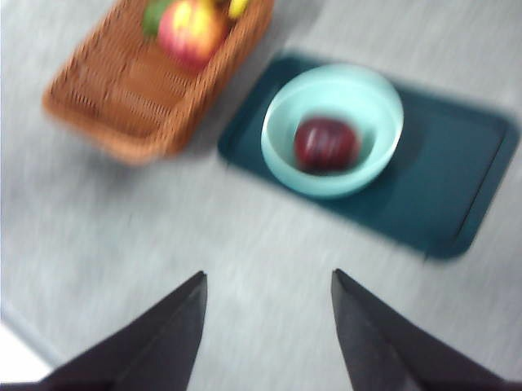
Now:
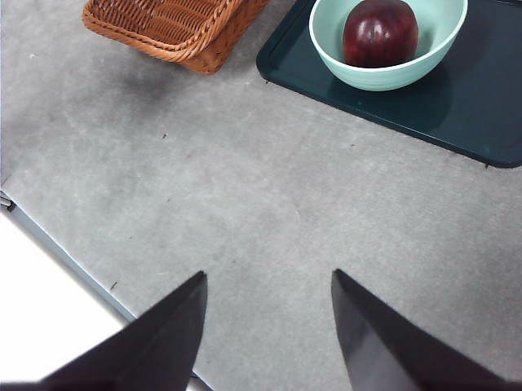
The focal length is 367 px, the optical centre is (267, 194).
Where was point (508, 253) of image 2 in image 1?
hidden
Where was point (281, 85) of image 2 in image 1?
[242, 170]
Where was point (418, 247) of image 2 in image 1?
hidden
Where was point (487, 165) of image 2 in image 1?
[425, 260]
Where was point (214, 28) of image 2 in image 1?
[175, 124]
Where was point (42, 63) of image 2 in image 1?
[1, 131]
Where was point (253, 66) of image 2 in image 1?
[214, 148]
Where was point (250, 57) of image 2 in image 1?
[211, 138]
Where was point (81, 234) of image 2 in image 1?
[51, 321]
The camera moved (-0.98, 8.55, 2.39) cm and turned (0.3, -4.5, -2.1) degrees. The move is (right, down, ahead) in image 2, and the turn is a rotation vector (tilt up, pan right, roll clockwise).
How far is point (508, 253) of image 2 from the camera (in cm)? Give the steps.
Match in image 1: hidden, so can't triangulate
Depth ≈ 25.4 cm
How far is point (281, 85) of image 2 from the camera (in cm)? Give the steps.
Match in image 1: (242, 170)
Lens distortion: small
Without the rotation = (242, 170) rotated by (-0.3, 4.5, 2.1) degrees = (272, 172)
Parallax in y = 172 - 85 = 87 px
Pixels from centre = 172 - 194 = -22 px
Depth = (focal length × move down - pixels from centre × move ahead) / parallax = (367 × 8.55 - (-22) × 2.39) / 87 = (3137.85 - (-52.58)) / 87 = 3190.43 / 87 = 36.7 cm
